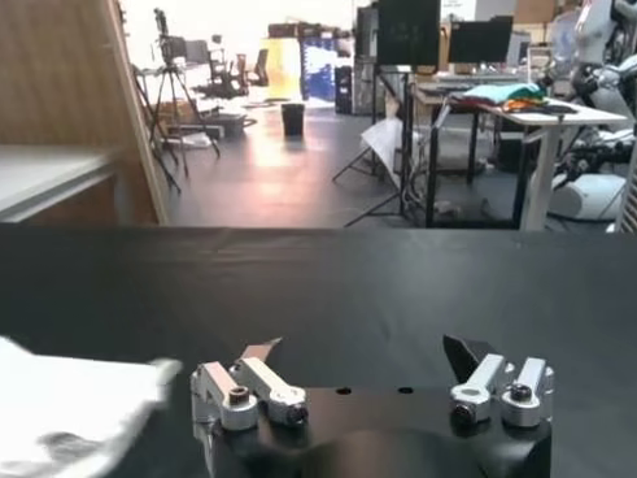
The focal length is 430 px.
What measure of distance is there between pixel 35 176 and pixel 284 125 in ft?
14.644

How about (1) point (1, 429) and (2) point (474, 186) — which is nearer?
(1) point (1, 429)

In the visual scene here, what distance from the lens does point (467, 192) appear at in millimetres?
3065

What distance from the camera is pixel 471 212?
8.942 ft

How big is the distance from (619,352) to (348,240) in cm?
34.2

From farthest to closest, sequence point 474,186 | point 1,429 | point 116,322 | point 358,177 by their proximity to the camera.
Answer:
1. point 358,177
2. point 474,186
3. point 116,322
4. point 1,429

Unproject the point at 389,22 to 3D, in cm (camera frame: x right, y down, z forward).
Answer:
(34.6, -103.9, 204.4)

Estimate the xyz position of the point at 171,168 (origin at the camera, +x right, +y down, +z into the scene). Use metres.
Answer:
(-1.342, -0.649, 4.023)

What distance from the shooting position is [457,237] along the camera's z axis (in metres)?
0.596

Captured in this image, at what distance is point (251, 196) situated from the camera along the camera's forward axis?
327.1 cm

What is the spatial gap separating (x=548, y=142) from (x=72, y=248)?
1.481 meters

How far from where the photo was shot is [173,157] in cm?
424.9

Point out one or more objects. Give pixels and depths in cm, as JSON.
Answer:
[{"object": "T-shirt", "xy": [33, 404], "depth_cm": 31.6}]

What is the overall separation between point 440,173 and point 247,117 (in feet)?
10.698

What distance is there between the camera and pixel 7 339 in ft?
1.445

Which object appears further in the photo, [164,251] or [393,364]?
[164,251]

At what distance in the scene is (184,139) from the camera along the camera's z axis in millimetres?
4848

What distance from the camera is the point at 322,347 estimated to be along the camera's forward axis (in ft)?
1.308
